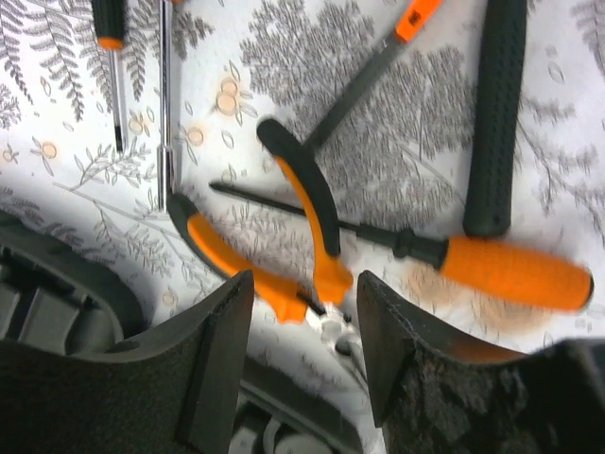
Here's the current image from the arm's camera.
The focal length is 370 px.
> is the surface at x=525, y=92 further away than 210 mm from cam
Return JSON.
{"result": false}
> If I'm looking through this camera, how far away is the surface at x=473, y=225, in millimetres? Return JSON.
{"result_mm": 171}
> How far away does the surface at x=8, y=242 sit from the point where this was shot, in millimetres? Return JSON.
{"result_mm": 188}
> What is the true 3D distance from the surface at x=375, y=388 to the surface at x=442, y=182, in millimetres? Return JSON.
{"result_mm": 112}
> Estimate the true distance between the surface at x=8, y=242 and the surface at x=473, y=225. Answer in millimetres. Return JSON.
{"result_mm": 232}
> What is the true 3D distance from the surface at x=400, y=203 to the surface at x=481, y=355, in millimetres? Return JSON.
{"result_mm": 131}
> Is the surface at x=375, y=388 farther from the camera than the surface at x=400, y=203, or is it the other way around? Return JSON.
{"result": "surface at x=400, y=203"}
